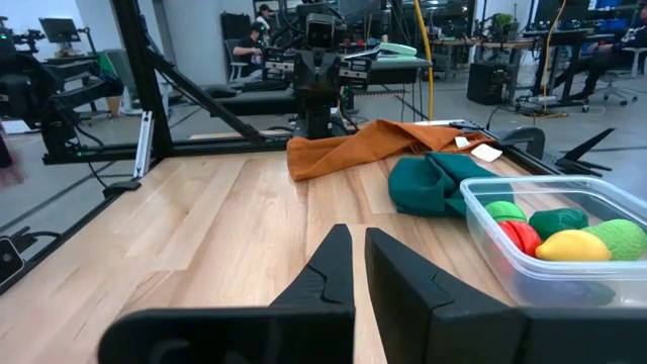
Q1. Judging from the image, how far is the spot at pixel (452,220) from the tupperware at (551,290)? In cm, please. Tell me briefly.
A1. 18.0 centimeters

Q2. which one is more distant the spot at pixel (486,142) or the spot at pixel (493,28)
Answer in a sentence.
A2. My answer is the spot at pixel (493,28).

Q3. What distance separates the spot at pixel (312,206) from the spot at pixel (553,260)? In cm, please. Tell me briefly.
A3. Straight line: 30.7 centimeters.

Q4. Which one's further back, the spot at pixel (452,220) or the spot at pixel (553,260)? Answer in a sentence.
A4. It's the spot at pixel (452,220).

